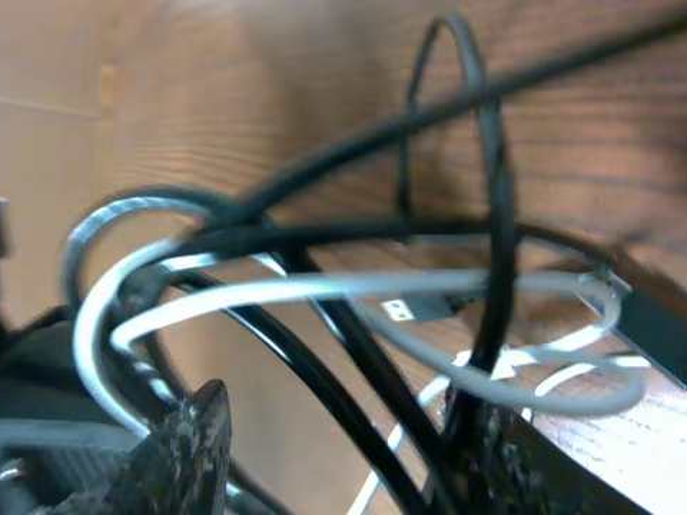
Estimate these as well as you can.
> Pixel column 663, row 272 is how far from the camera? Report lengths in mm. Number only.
139
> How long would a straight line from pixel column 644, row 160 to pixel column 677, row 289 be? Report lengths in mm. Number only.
39
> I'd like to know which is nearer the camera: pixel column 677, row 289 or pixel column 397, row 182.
pixel column 677, row 289
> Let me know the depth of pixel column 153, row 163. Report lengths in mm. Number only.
540
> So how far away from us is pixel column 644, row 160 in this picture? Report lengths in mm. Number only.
143
